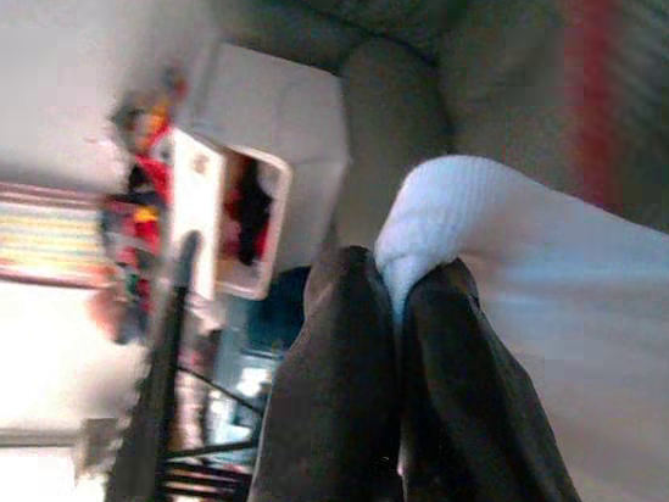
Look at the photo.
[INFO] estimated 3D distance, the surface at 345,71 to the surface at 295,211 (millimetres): 318
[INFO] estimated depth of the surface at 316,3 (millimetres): 906
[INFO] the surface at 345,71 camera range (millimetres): 943
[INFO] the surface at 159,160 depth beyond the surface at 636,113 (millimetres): 701
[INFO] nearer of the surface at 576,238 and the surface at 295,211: surface at 576,238
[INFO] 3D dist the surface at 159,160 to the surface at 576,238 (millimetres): 1184
